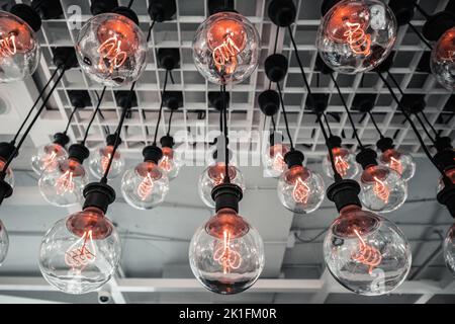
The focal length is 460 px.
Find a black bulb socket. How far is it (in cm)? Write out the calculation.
Location: (98, 195)
Endpoints: (84, 195), (114, 195)
Span in pixels = 114 - 84 = 30 px
True span ≈ 5.0 cm
Distance from the camera = focal length · true span / span in pixels = 460 · 5.0 / 30 = 76.7 cm
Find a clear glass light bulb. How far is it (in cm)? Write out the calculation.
Location: (366, 252)
Endpoints: (334, 221), (398, 285)
Span in pixels = √((398 - 334)² + (285 - 221)²) = 91 px
True span ≈ 14.2 cm
Distance from the camera = focal length · true span / span in pixels = 460 · 14.2 / 91 = 71.8 cm
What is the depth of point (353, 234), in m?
0.725
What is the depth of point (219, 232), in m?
0.734
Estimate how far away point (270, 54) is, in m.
1.078
